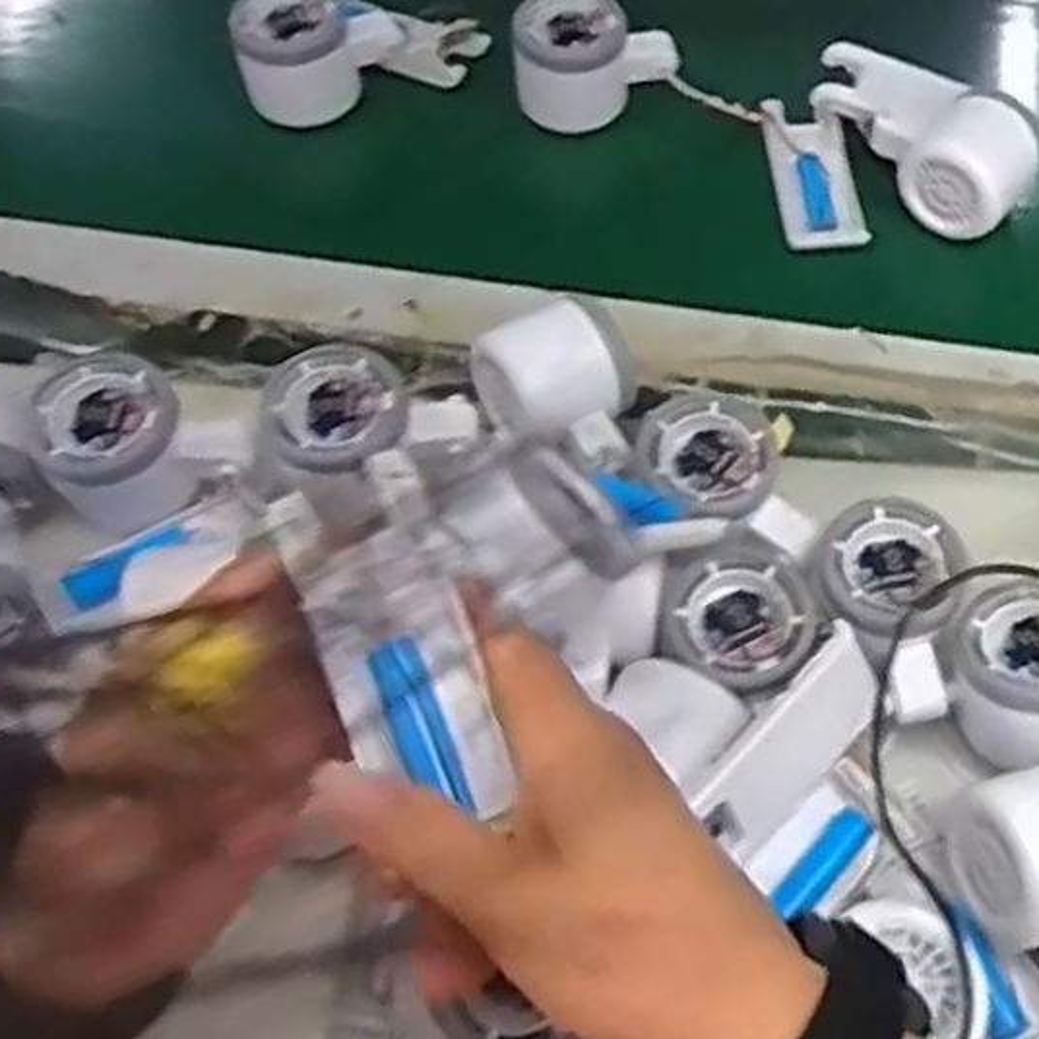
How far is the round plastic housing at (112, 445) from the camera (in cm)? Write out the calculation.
Edge pixels: (74, 360), (155, 524)
Actual size ≈ 7.5 cm
Size in pixels = √((155 - 74)² + (524 - 360)²) = 183 px
Focal length ≈ 1270 px
Depth = focal length · actual size / size in pixels = 1270 · 7.5 / 183 = 52.0 cm
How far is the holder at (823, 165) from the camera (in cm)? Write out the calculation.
Edge pixels: (776, 99), (817, 250)
Actual size ≈ 8.3 cm
Size in pixels = √((817 - 776)² + (250 - 99)²) = 156 px
Depth = focal length · actual size / size in pixels = 1270 · 8.3 / 156 = 67.6 cm
